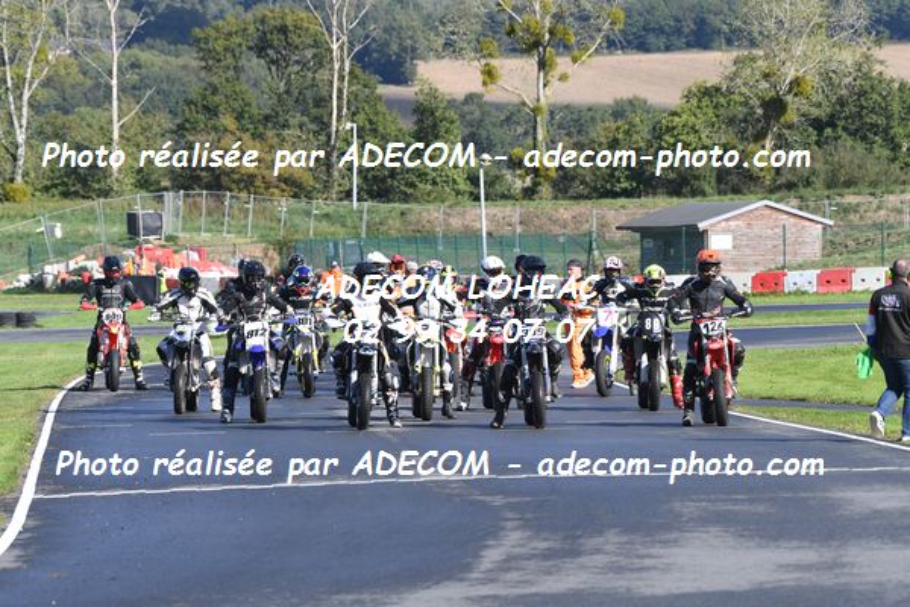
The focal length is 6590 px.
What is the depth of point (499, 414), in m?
65.430
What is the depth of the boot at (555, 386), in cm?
6750.0
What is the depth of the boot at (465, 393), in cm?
7460.0
